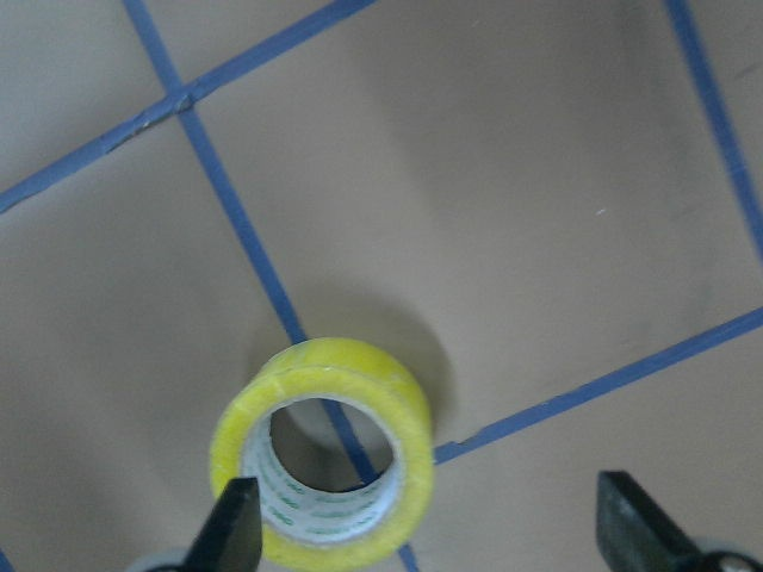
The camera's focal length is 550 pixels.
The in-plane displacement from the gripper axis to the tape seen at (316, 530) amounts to 1.9 in left and 3.3 in down.
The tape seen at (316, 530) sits 6.1 in from the gripper's fingertips.
